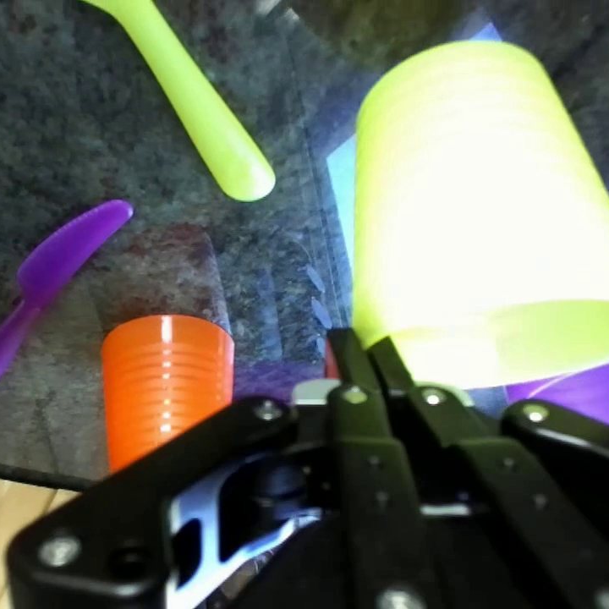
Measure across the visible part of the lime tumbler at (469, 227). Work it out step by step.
Actual span ≈ 6.5 cm
Opposite edges: (354, 282), (594, 169)
Span in pixels = √((594 − 354)² + (282 − 169)²) = 265 px
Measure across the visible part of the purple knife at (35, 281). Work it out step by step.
Actual span ≈ 2.3 cm
Opposite edges: (19, 268), (54, 297)
Span in pixels = √((54 − 19)² + (297 − 268)²) = 45 px
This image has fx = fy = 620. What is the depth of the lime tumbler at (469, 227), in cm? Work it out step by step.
Distance = focal length × actual span / span in pixels = 620 × 6.5 / 265 = 15.2 cm
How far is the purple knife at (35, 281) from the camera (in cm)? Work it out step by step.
Distance = focal length × actual span / span in pixels = 620 × 2.3 / 45 = 31.7 cm
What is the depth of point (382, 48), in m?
0.21
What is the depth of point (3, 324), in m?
0.32
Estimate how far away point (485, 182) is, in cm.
14.6
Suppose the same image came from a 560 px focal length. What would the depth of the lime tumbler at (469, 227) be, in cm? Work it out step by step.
Distance = focal length × actual span / span in pixels = 560 × 6.5 / 265 = 13.7 cm
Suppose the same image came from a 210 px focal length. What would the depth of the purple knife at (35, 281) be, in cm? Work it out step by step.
Distance = focal length × actual span / span in pixels = 210 × 2.3 / 45 = 10.7 cm
